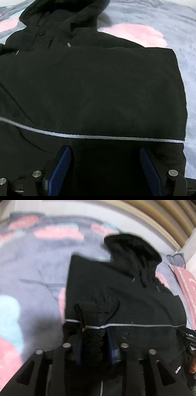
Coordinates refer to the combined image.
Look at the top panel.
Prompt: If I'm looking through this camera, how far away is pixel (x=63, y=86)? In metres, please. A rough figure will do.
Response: 0.14 m

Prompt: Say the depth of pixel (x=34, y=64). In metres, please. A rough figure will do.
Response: 0.15 m

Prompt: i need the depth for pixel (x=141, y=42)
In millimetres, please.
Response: 257 mm

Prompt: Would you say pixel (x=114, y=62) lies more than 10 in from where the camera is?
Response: no

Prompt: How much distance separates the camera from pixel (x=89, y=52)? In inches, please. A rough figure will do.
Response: 6 in

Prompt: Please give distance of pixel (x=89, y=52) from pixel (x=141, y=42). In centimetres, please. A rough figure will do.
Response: 16 cm

